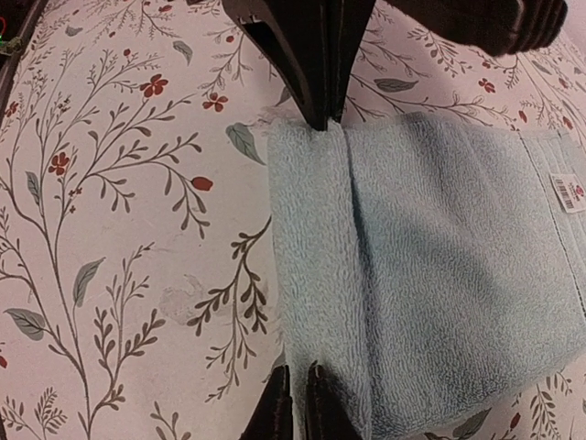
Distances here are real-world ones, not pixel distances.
Between pixel (341,289) and pixel (165,269), the distance is 3.2 inches.
When pixel (168,90) and pixel (323,78) are compared by camera distance, the farther is pixel (168,90).
Relative to the camera, pixel (165,269) sits at a depth of 5.3 inches.
